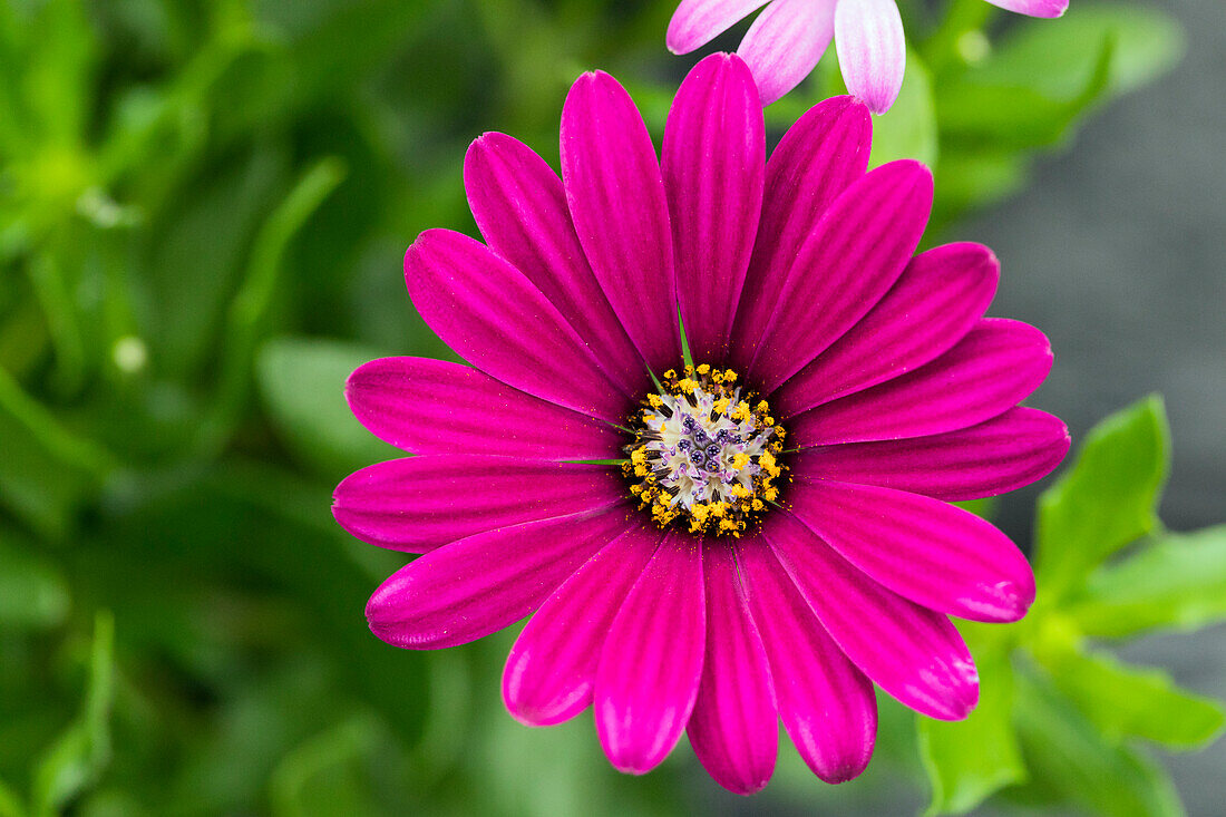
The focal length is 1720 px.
Can I get the width of the pink petal at 713,194? Tell me briefly.
0.8 cm

How long do you think the pink petal at 713,194 is? Tell me briefly.
2.6 cm or so.

How wide is the green leaf at 1103,496, so I know how far to open the claw? Tell me briefly.
Looks like 1.1 cm.

Need depth of the green leaf at 1103,496 from the camera. Tell me briefly.
Approximately 17.9 cm.

Give the depth of the pink petal at 713,194 relative to the camera. Tell me briefly.
Estimated at 14.4 cm.

What would you say the width of the flower disc florets is? Tell me briefly.
Something like 1.5 cm.

